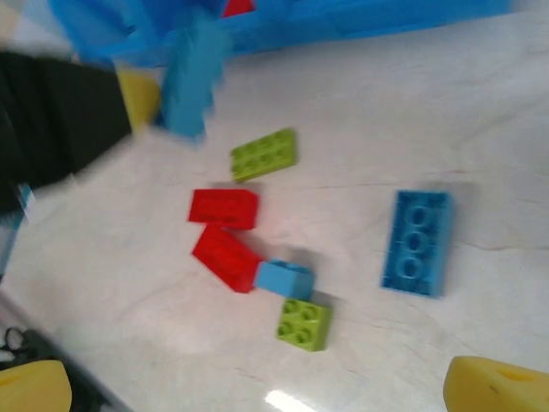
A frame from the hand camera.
Prompt: In the image, should the small blue brick seen at (x=287, y=279) move up or down to reach the small green brick seen at (x=271, y=153)? Format: JSON
Response: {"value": "up"}

Prompt: Which way do you shift the gripper sideways to narrow the gap between it and the small blue brick seen at (x=287, y=279)? Format: JSON
Response: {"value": "right"}

Prompt: Please indicate whether the small green brick seen at (x=271, y=153) is to the right or left of the gripper jaws in the image. Format: JSON
Response: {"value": "right"}

